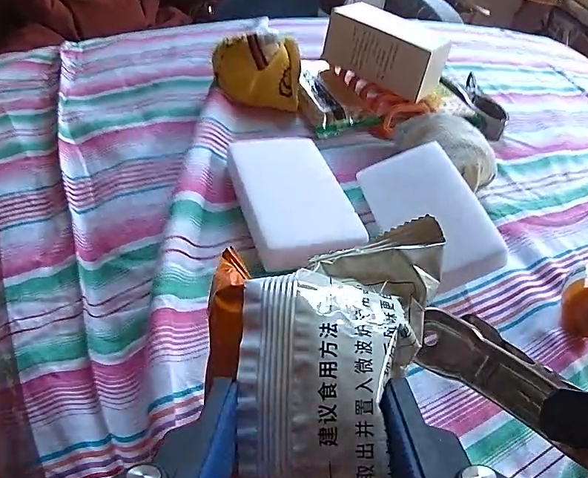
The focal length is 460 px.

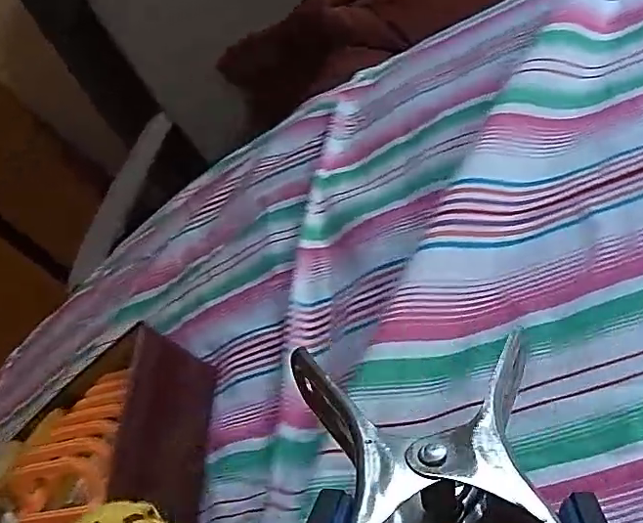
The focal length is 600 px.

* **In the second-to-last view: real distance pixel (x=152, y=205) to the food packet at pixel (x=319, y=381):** 18.9 centimetres.
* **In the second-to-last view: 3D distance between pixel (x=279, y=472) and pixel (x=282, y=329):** 3.6 centimetres.
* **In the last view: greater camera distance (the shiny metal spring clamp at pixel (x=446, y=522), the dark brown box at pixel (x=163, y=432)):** The dark brown box.
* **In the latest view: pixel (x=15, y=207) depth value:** 132.1 centimetres.
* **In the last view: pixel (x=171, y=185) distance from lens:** 122.8 centimetres.
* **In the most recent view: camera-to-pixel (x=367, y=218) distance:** 32.1 centimetres.
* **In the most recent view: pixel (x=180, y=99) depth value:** 109.8 centimetres.
